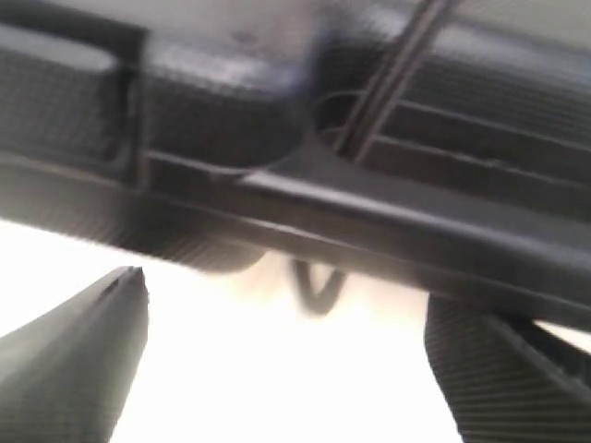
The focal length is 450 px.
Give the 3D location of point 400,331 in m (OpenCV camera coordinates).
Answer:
(0.054, 0.066, 0.231)

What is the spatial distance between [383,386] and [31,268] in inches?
7.30

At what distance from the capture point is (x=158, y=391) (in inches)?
8.88

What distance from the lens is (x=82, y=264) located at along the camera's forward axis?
23.1 centimetres

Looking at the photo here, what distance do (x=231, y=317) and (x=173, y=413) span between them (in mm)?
53

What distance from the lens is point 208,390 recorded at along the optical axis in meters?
0.23

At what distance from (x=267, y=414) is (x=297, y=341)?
38 mm

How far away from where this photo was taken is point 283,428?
0.22 metres

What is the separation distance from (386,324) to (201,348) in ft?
0.31

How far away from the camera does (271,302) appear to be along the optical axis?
0.23 meters

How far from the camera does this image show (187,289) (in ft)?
0.76

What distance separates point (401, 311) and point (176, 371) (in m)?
0.12

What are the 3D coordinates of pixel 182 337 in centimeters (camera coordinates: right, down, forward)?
(-5.6, 6.8, 22.9)

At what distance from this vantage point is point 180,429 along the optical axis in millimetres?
222

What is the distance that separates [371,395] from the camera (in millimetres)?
228

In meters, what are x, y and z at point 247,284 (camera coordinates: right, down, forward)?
(-0.024, 0.042, 0.232)

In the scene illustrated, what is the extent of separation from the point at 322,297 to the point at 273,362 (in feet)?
0.13

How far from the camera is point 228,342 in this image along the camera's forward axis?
22.9 centimetres
